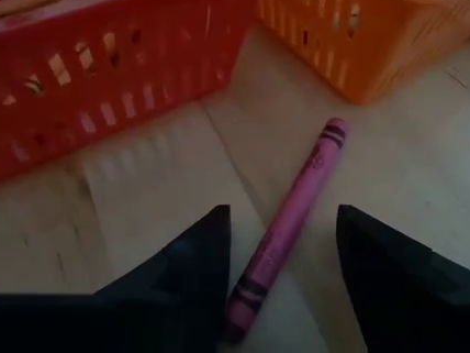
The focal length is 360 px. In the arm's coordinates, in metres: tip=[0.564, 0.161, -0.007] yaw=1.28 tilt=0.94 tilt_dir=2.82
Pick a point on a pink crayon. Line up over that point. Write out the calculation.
Pink crayon: at (287, 227)
Going straight down, the gripper lands at: (286, 216)
Offset right in the image ≈ 0.000 m
Offset up in the image ≈ -0.005 m
Image right, in the arm's axes = (cos(yaw), sin(yaw)) = (cos(1.28), sin(1.28)) = (0.287, 0.958)
Image up, in the arm's axes = (-sin(yaw), cos(yaw)) = (-0.958, 0.287)
Move = offset right × image right + offset up × image up = 0.000 × (0.287, 0.958) + (-0.005) × (-0.958, 0.287) = (0.005, -0.001) m
New position = tip + move = (0.564, 0.161) + (0.005, -0.001) = (0.569, 0.160) m
Length of the move = √(0.005² + (-0.001)²) = 0.005 m
Already lined up (within 0.02 m)? 0.005 < 0.02, so yes
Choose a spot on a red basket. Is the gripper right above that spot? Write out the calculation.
Red basket: at (62, 67)
Going straight down, the gripper lands at: (286, 216)
Offset right in the image ≈ -0.062 m
Offset up in the image ≈ 0.026 m
Image right, in the arm's axes = (cos(yaw), sin(yaw)) = (cos(1.28), sin(1.28)) = (0.287, 0.958)
Image up, in the arm's axes = (-sin(yaw), cos(yaw)) = (-0.958, 0.287)
Move = offset right × image right + offset up × image up = -0.062 × (0.287, 0.958) + 0.026 × (-0.958, 0.287) = (-0.043, -0.052) m
New position = tip + move = (0.564, 0.161) + (-0.043, -0.052) = (0.521, 0.109) m
Length of the move = √((-0.043)² + (-0.052)²) = 0.067 m
Lined up (within 0.02 m)? 0.067 ≥ 0.02, so no
